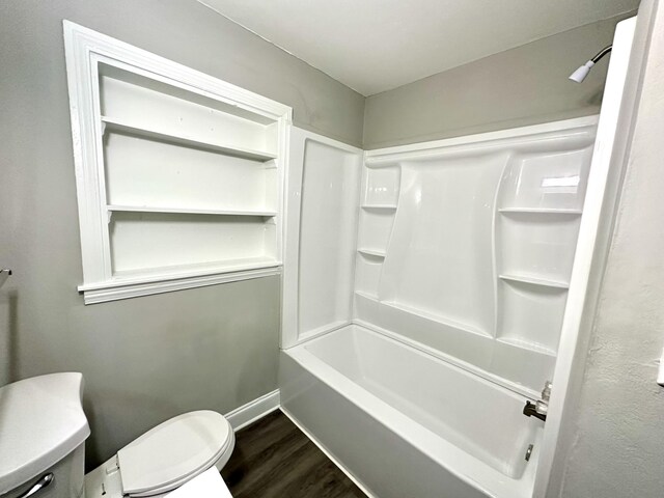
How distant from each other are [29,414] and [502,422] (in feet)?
6.71

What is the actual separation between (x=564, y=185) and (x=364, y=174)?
4.28 feet

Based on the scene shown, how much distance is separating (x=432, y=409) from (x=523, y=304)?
0.93m

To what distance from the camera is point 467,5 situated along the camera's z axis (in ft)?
3.76

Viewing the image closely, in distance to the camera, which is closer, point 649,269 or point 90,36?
point 649,269

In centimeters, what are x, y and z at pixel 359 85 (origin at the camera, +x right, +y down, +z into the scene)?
(21, -126, 193)

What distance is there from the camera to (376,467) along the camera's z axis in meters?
1.22

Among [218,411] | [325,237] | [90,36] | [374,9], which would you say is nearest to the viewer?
[90,36]

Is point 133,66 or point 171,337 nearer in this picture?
point 133,66

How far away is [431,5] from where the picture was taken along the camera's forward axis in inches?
45.6

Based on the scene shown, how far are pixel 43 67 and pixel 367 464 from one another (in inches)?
85.1

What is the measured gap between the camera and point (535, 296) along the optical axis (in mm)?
1425

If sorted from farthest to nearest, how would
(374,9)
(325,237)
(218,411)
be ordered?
(325,237) > (218,411) > (374,9)

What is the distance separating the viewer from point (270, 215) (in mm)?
1634

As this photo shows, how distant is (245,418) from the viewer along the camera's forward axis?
1.68 meters

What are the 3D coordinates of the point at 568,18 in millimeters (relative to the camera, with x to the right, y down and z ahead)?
(1115, -1091, 1180)

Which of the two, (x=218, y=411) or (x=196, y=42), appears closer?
(x=196, y=42)

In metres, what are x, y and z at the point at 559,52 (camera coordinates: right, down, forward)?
(1.17, -1.01, 1.28)

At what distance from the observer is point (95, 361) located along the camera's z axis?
112 centimetres

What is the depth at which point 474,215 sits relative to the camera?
1.62 metres

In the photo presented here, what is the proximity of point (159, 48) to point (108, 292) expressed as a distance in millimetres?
1118

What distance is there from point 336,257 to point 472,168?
3.84ft

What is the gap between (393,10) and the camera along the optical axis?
1196 mm
